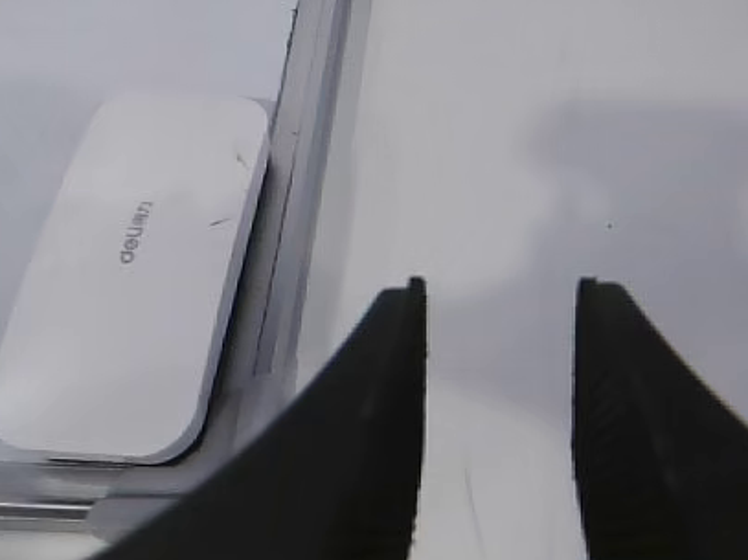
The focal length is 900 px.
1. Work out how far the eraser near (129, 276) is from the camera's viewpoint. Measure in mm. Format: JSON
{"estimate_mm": 289}
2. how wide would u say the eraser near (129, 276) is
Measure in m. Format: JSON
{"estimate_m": 0.065}
